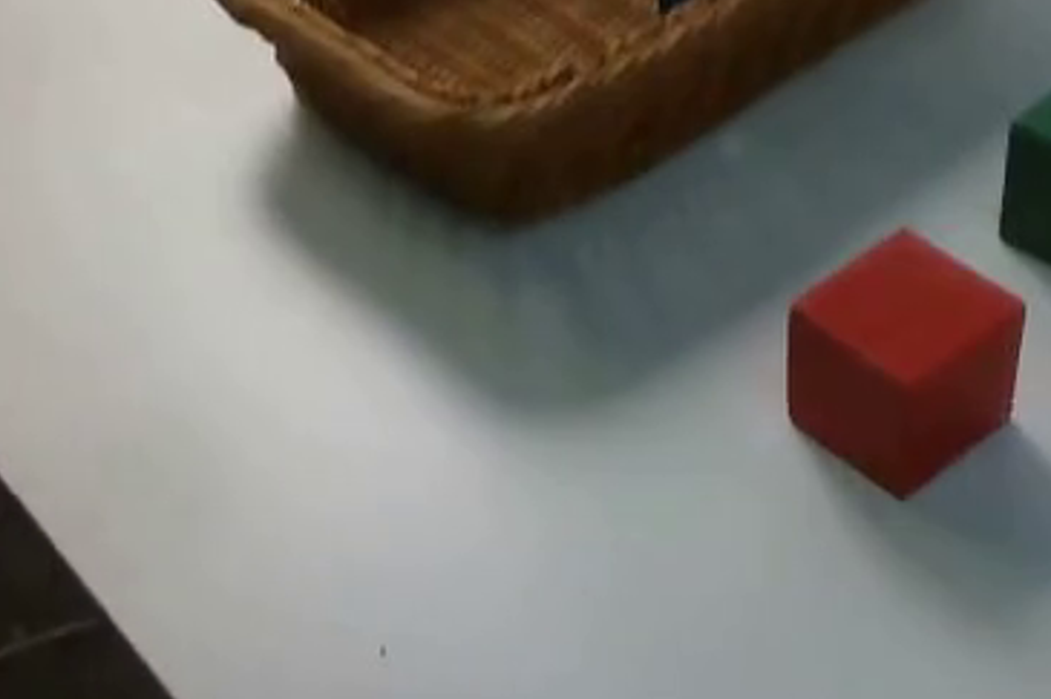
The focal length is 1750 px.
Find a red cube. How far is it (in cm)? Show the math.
Location: (905, 340)
Edge pixels: (837, 452), (967, 269)
Span in the image = sqrt((967 - 837)**2 + (452 - 269)**2) = 224 px
Physical span ~ 6.6 cm
Distance = focal length * physical span / span in the image = 1750 * 6.6 / 224 = 51.6 cm
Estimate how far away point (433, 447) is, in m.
0.553
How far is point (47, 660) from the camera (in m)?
1.494
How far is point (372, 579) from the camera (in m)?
0.518
